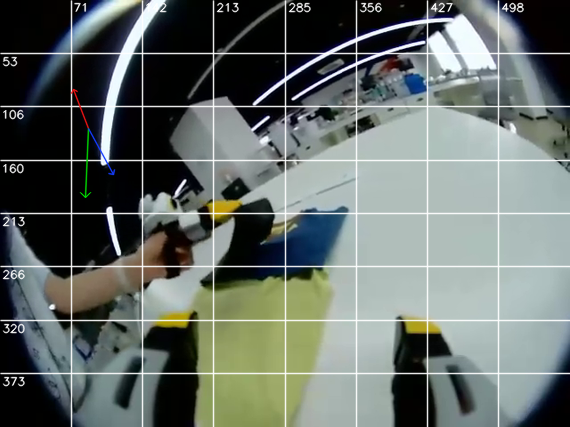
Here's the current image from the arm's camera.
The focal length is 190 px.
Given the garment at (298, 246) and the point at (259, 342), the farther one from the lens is the garment at (298, 246).
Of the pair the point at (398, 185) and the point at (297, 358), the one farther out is the point at (398, 185).
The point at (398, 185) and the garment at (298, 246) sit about 20.8 centimeters from each other.
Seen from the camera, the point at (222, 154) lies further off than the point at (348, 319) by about 241.9 centimeters.
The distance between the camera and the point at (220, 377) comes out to 16.8 centimeters.
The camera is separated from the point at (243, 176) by 269.5 centimeters.
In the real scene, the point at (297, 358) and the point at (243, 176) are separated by 280.8 centimeters, point to point.
